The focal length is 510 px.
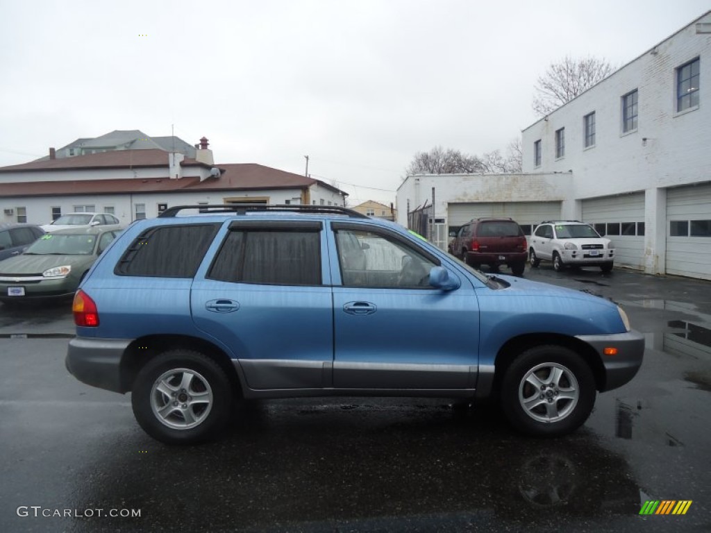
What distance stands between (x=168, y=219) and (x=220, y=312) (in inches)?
38.3

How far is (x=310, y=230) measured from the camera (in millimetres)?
4113

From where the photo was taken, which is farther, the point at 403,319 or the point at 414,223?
the point at 414,223

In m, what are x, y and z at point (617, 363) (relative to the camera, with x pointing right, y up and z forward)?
(2.02, -0.75, 3.97)

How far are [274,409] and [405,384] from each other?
5.06ft

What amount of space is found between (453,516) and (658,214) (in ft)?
52.8

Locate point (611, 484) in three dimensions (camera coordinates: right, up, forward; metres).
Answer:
(1.65, -1.41, 3.32)

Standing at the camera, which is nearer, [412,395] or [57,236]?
[412,395]

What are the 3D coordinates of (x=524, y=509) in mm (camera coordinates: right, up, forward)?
(1005, -1442, 3057)

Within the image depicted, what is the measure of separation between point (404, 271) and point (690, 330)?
6.37 m

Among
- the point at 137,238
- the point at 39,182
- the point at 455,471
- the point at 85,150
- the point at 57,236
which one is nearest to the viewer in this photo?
the point at 455,471

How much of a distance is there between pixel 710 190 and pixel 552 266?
246 inches

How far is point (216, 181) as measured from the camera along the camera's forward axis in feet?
107

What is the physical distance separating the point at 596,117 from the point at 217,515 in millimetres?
21520

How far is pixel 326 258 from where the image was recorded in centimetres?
400

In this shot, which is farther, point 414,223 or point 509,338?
point 414,223

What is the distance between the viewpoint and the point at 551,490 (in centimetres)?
325

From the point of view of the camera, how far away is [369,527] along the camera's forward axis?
287 centimetres

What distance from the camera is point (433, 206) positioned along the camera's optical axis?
20.2 m

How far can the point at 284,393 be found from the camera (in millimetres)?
3904

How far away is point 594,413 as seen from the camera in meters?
4.58

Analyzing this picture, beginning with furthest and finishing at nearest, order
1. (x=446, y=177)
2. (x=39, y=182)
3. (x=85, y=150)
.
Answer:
(x=85, y=150) → (x=39, y=182) → (x=446, y=177)

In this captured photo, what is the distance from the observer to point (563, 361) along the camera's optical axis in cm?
392
